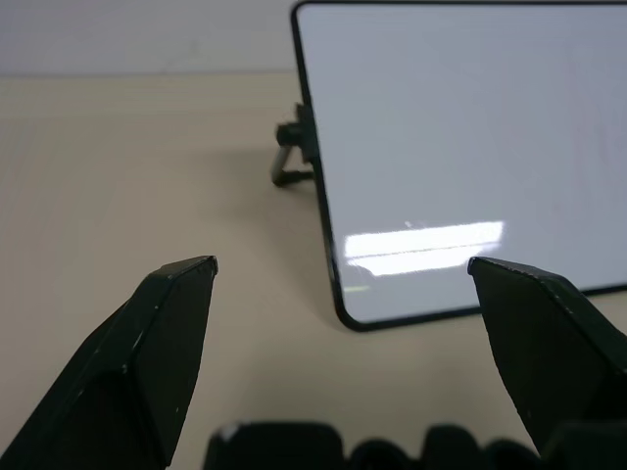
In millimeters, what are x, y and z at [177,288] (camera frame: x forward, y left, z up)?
(75, 26, -10)

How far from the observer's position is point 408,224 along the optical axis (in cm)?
19.2

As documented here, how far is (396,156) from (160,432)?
0.17 m

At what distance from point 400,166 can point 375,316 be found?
0.08 meters

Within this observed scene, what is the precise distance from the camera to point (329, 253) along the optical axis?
0.601 ft

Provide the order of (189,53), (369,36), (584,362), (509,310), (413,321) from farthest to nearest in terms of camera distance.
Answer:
(189,53) → (369,36) → (413,321) → (509,310) → (584,362)

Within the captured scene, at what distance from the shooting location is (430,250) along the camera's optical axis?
0.621 feet

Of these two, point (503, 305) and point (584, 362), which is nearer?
point (584, 362)

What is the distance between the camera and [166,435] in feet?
0.23

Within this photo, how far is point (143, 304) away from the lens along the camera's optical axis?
6.8 cm

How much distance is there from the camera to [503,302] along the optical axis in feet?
0.28

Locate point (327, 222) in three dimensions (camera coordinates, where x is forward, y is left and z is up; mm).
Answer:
(186, -7, 7)

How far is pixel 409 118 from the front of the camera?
208 millimetres

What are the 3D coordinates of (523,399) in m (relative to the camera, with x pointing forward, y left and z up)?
(0.078, -0.043, -0.033)

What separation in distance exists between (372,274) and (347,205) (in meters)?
0.04

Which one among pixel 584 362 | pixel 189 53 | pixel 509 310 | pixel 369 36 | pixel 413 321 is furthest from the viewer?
pixel 189 53

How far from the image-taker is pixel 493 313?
9.1cm

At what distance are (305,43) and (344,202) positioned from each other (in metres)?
0.09

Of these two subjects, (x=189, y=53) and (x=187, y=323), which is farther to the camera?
(x=189, y=53)

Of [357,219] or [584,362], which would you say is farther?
[357,219]

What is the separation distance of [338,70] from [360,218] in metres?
0.08

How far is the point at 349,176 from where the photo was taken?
0.635ft

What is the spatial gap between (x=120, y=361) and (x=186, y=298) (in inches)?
0.88
